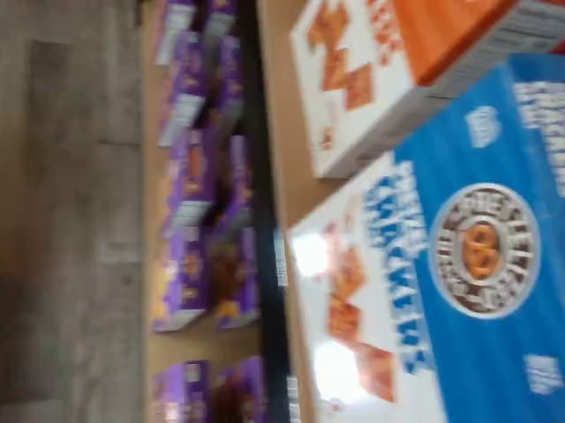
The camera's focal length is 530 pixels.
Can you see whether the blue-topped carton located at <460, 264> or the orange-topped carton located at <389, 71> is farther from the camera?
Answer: The orange-topped carton
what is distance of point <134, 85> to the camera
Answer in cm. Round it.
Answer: ~124 cm
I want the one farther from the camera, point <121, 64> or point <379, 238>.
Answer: Point <121, 64>
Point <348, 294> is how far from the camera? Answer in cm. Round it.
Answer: ~32 cm
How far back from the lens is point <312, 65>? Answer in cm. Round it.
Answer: ~43 cm
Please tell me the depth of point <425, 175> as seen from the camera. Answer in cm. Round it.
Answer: ~26 cm
